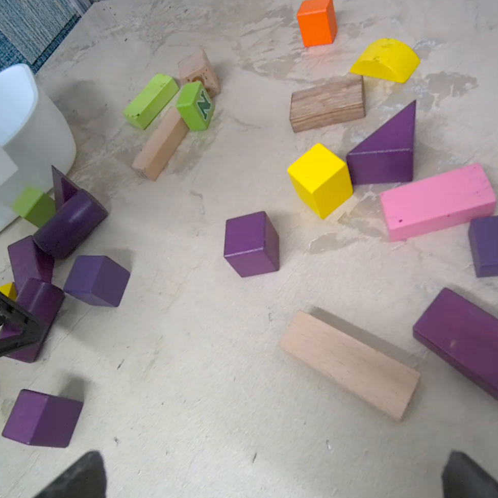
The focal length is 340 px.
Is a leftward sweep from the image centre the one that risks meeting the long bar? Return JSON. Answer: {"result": "no"}
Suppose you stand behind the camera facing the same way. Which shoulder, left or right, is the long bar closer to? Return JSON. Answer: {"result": "right"}
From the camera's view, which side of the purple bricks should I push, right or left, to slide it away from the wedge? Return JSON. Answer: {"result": "right"}
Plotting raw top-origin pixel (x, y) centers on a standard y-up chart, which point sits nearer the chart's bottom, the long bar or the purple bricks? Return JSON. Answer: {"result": "the purple bricks"}
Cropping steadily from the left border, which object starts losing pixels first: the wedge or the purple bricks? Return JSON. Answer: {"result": "the purple bricks"}
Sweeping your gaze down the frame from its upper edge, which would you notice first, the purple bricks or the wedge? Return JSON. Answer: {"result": "the wedge"}
